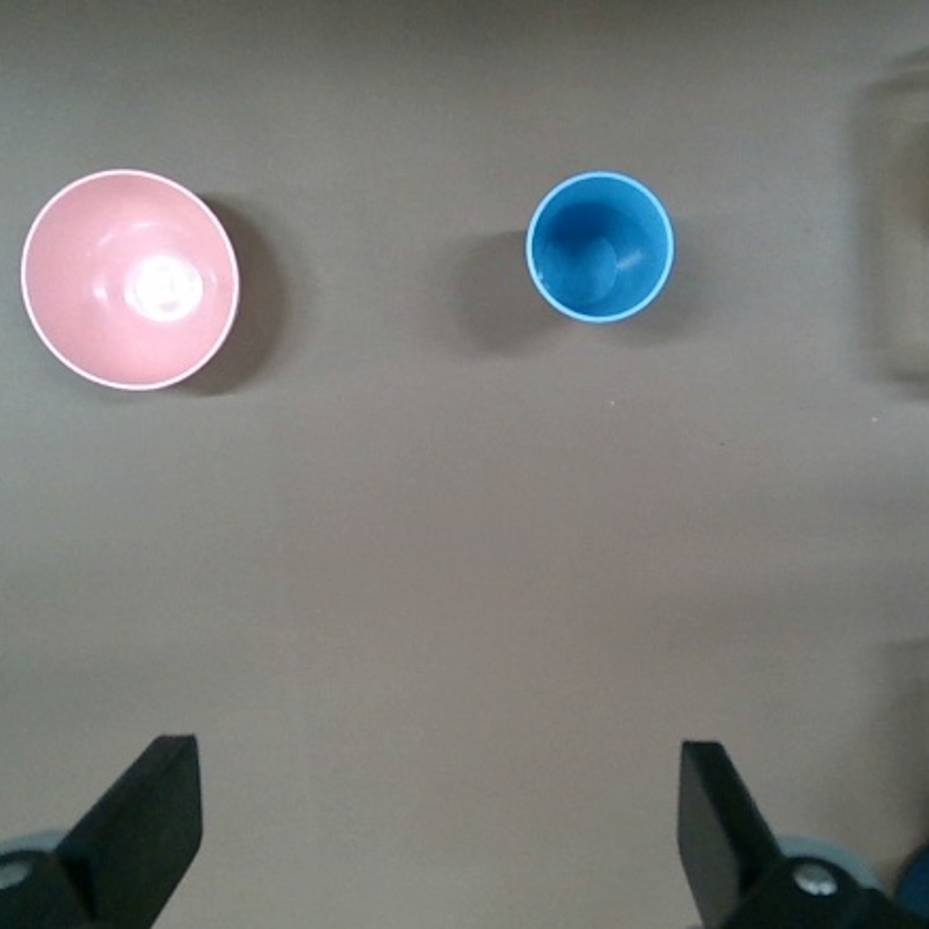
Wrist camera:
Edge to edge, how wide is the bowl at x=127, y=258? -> roughly 13.1 cm
